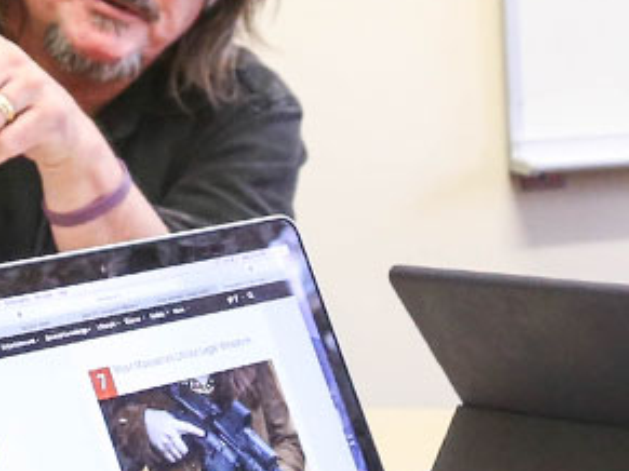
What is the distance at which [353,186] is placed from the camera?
298cm

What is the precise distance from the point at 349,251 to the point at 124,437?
1.77 metres

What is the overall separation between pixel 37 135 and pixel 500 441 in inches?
18.0

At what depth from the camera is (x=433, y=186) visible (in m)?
3.01

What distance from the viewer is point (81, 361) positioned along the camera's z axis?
48.2 inches

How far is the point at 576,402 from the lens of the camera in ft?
5.32

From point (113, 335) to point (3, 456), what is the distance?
121mm

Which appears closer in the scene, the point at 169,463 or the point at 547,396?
the point at 169,463

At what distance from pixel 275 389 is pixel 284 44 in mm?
1627

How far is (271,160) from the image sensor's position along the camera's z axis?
2277mm

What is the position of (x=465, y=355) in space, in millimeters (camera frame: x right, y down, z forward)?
(113, 92, 1659)

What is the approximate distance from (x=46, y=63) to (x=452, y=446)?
77 cm

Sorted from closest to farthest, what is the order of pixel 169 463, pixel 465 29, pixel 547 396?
pixel 169 463 → pixel 547 396 → pixel 465 29

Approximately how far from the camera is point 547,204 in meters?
3.06

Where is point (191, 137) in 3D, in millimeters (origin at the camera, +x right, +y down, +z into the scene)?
(-134, -106, 2298)

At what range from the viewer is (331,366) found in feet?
4.54

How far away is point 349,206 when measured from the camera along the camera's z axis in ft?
9.78

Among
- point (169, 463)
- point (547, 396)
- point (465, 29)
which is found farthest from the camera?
point (465, 29)

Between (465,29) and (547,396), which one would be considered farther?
(465,29)

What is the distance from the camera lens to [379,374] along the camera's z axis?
3.05 meters

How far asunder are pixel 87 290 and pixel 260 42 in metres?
1.36

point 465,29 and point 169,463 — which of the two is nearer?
point 169,463

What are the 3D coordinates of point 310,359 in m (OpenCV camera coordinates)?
(0.00, 0.08, 1.38)
